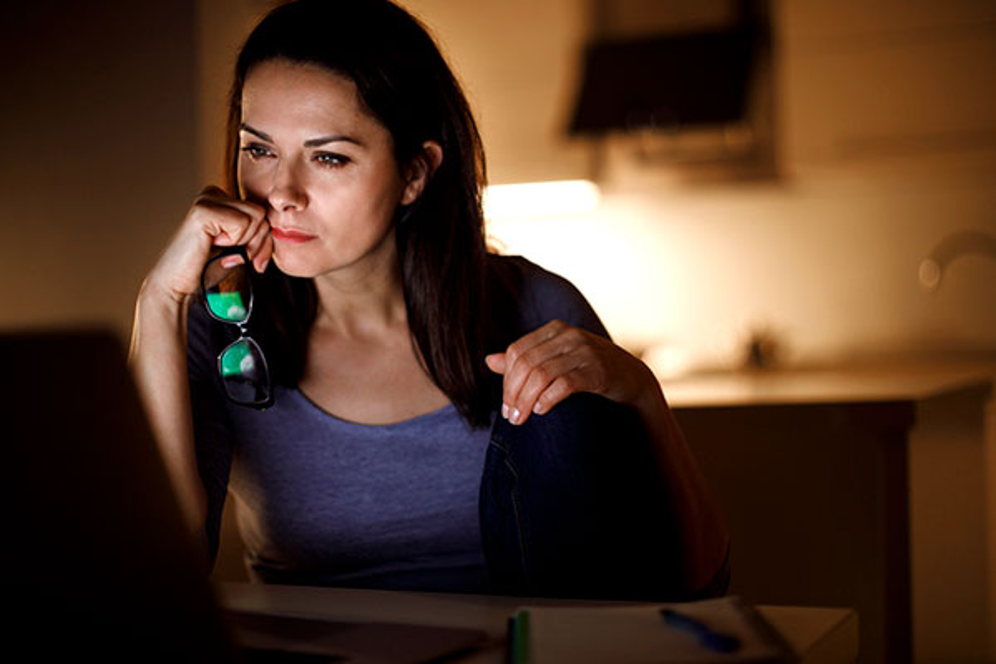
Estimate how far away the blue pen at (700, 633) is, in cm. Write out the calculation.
Opposite edges: (659, 612), (738, 650)
Actual size parallel to the image plane ≈ 5.2 cm
Apparent size = √((738 - 659)² + (650 - 612)²) = 88 px
Focal length ≈ 1070 px
Distance = focal length × actual size / apparent size = 1070 × 5.2 / 88 = 63.2 cm
